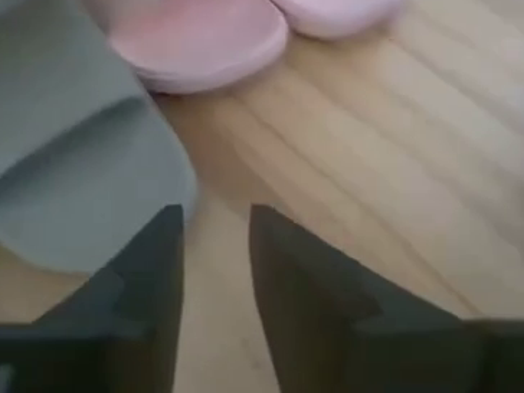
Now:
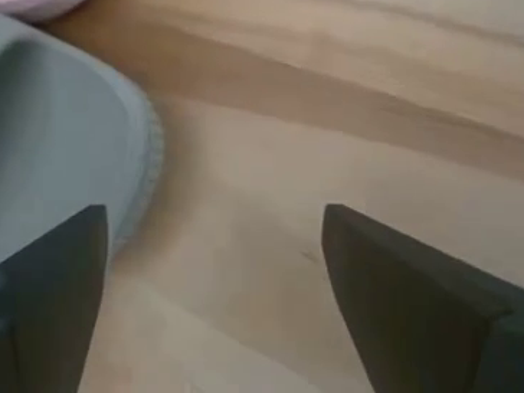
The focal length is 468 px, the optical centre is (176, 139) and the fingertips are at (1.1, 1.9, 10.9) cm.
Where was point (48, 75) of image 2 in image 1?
[139, 129]
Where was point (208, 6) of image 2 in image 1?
[263, 149]
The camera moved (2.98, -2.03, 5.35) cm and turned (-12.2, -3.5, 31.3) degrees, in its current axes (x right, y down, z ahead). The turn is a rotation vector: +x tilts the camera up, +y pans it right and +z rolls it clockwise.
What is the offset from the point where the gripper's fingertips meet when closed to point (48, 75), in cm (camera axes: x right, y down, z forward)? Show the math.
Same point in image 1: (139, 129)
Lens distortion: small
Corrected for the turn = (139, 129) rotated by (12.2, 3.5, -31.3) degrees = (139, 46)
Shift in x = 139 - 48 = 91 px
Pixels from centre = 139 - 176 = -37 px
Depth = (focal length × move right - pixels from centre × move ahead) / shift = (468 × 2.98 - (-37) × 5.35) / 91 = (1394.64 - (-197.95)) / 91 = 1592.59 / 91 = 17.5 cm
Right of the camera = (x - centre x) × depth / focal length = (48 - 176) × 17.5 / 468 = -4.8 cm
Down from the camera = (y - centre y) × depth / focal length = (75 - 139) × 17.5 / 468 = -2.4 cm
From the fingertips = (right, down, depth) - fingertips = (-4.8, -2.4, 17.5) - (1.1, 1.9, 10.9) = (-5.9, -4.3, 6.6) cm
Between the fingers? no
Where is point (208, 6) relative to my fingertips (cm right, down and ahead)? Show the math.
Same point in image 1: (263, 149)
Lens distortion: small
Corrected for the turn = (263, 149) rotated by (12.2, 3.5, -31.3) degrees = (259, -4)
Shift in x = 259 - 208 = 51 px
Pixels from centre = 259 - 176 = 83 px
Depth = (focal length × move right - pixels from centre × move ahead) / shift = (468 × 2.98 - 83 × 5.35) / 51 = (1394.64 - 444.05) / 51 = 950.59 / 51 = 18.6 cm
Right of the camera = (x - centre x) × depth / focal length = (208 - 176) × 18.6 / 468 = 1.3 cm
Down from the camera = (y - centre y) × depth / focal length = (6 - 139) × 18.6 / 468 = -5.3 cm
From the fingertips = (right, down, depth) - fingertips = (1.3, -5.3, 18.6) - (1.1, 1.9, 10.9) = (0.2, -7.2, 7.7) cm
Between the fingers? no
